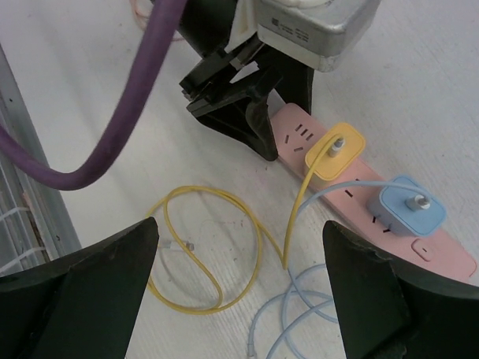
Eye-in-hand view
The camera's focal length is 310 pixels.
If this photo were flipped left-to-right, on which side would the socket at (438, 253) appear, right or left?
left
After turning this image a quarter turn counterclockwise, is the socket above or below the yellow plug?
above
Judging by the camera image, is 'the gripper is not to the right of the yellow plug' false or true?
true
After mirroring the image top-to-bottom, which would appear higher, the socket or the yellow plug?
the socket
